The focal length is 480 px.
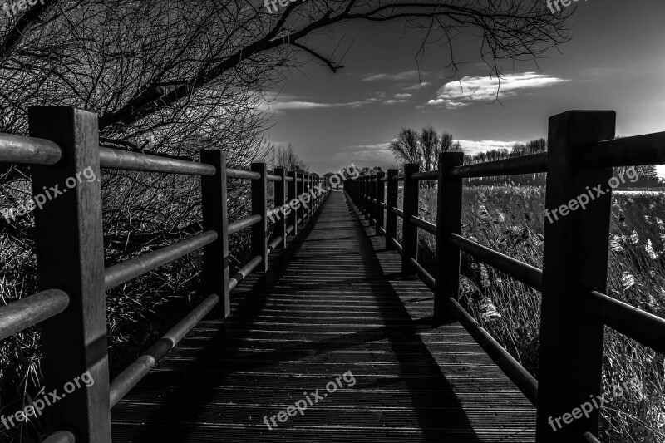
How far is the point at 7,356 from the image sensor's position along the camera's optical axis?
11.0 ft

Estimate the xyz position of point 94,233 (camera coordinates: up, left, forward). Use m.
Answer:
(-0.04, 0.78, 1.56)

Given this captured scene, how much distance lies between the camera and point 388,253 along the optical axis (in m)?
6.50

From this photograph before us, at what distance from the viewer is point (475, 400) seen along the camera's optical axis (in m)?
2.20

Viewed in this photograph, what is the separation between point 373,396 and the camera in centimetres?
224

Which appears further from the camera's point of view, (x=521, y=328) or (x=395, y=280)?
(x=395, y=280)

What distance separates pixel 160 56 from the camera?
5418mm

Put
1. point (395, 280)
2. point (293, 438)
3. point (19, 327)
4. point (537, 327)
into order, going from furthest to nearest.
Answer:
point (395, 280), point (537, 327), point (293, 438), point (19, 327)

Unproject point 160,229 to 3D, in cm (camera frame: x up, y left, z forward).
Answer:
(-9, 194, 543)

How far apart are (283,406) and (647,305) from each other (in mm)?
2781

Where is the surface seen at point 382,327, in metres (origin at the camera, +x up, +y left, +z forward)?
(-0.72, -0.34, 3.27)

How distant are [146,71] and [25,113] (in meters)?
1.54

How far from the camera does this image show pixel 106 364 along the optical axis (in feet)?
5.49

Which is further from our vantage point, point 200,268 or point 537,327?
point 200,268

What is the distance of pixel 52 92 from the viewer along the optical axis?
467cm

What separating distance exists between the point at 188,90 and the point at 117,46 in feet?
2.86

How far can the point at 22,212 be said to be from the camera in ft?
12.8

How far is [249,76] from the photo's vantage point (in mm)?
6516

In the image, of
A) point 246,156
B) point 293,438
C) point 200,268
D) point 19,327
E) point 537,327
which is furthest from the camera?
point 246,156

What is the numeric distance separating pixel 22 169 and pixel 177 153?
6.57 ft

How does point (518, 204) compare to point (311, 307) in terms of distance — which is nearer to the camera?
point (311, 307)

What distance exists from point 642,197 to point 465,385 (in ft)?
29.9

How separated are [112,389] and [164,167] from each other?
1017mm
